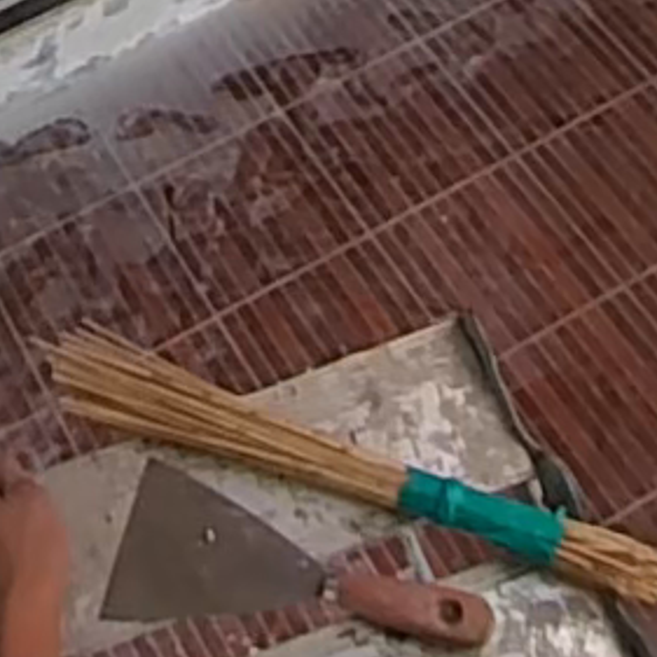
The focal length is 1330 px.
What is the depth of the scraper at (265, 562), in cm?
70.4
